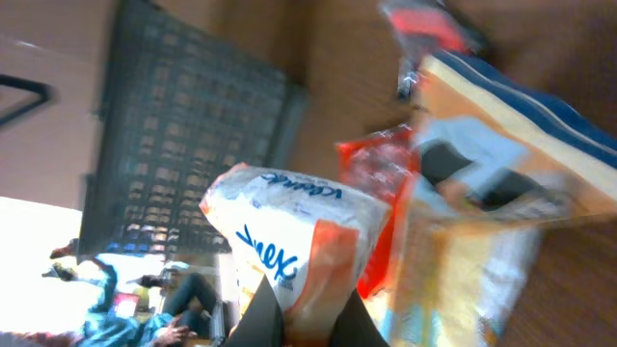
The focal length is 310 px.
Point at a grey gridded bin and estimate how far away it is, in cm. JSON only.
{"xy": [202, 107], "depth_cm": 45.5}
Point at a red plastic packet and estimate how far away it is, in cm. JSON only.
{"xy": [380, 165], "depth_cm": 24.2}
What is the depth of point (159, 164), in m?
0.464
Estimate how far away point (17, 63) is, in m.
0.885
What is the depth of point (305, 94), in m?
0.527
